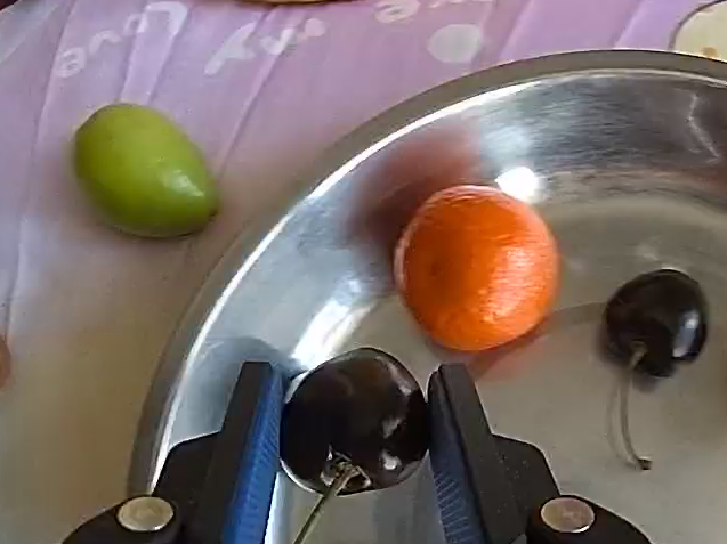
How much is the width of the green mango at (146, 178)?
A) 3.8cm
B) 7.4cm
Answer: A)
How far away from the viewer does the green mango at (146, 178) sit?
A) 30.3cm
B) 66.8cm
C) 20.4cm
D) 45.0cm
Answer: C)
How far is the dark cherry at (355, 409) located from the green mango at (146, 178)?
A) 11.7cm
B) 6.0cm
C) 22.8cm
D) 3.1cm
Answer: A)
